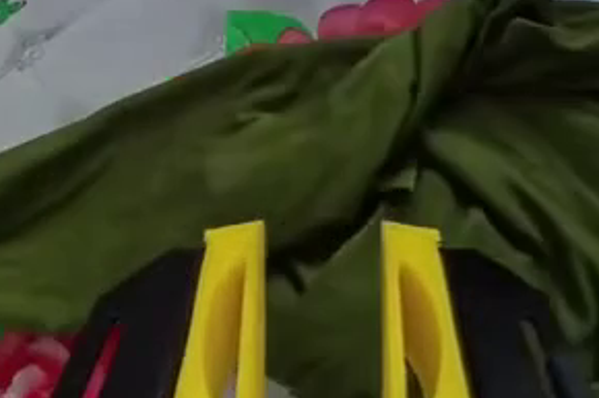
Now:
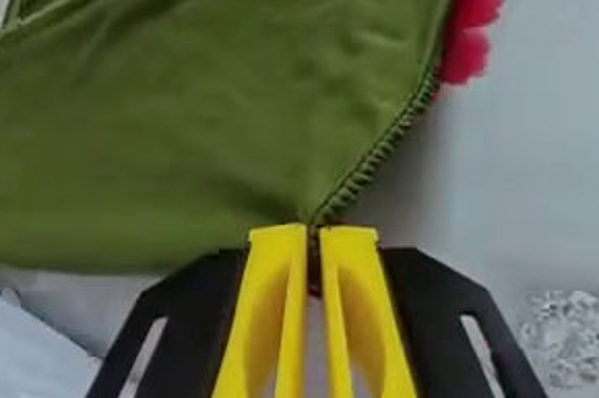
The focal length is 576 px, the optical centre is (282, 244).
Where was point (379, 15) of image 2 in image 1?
out of view
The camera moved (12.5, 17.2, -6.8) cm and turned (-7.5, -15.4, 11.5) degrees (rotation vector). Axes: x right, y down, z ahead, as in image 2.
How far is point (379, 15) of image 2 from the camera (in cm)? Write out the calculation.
Match in image 1: out of view, so can't triangulate
Depth by eye ≈ 23.2 cm
